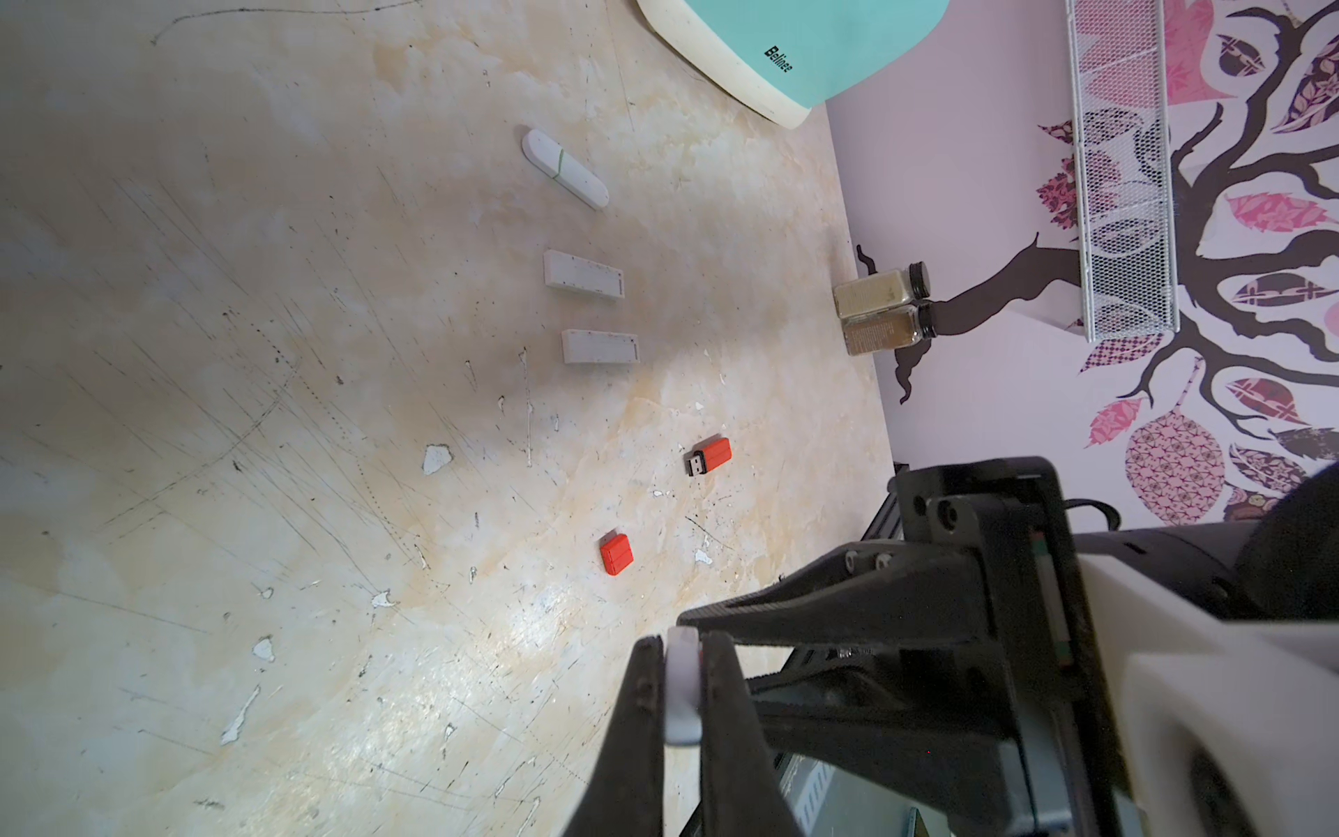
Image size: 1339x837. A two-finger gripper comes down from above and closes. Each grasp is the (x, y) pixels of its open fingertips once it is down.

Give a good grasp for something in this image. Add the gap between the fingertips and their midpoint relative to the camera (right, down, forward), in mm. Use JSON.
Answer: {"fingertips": [[581, 246], [585, 314]], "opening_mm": 40, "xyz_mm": [-55, -69, 283]}

